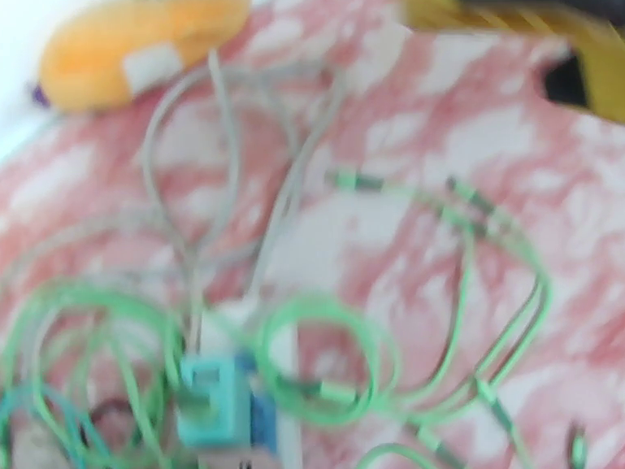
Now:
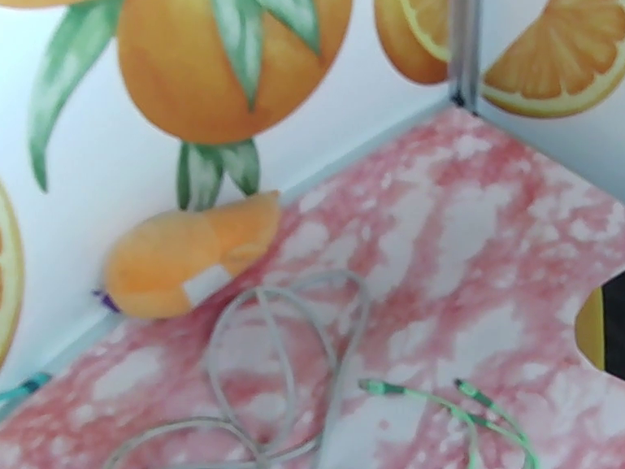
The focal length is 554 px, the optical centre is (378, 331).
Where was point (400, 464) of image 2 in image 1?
[371, 272]
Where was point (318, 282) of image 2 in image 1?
[286, 72]
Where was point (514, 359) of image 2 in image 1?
[521, 165]
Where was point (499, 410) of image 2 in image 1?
[503, 219]
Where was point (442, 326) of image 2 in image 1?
[434, 121]
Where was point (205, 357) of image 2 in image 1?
[141, 150]
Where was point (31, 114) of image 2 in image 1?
out of view
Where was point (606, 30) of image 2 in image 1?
out of view
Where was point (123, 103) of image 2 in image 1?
out of view
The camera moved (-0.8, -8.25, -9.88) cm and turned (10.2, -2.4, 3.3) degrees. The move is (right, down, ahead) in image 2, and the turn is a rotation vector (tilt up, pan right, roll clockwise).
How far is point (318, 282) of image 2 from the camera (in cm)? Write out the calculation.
Same point in image 1: (286, 72)
Lens distortion: too large to triangulate
Depth ≈ 54.0 cm
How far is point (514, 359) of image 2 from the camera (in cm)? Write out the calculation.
Same point in image 1: (521, 165)
Lens distortion: too large to triangulate
Depth ≈ 47.9 cm
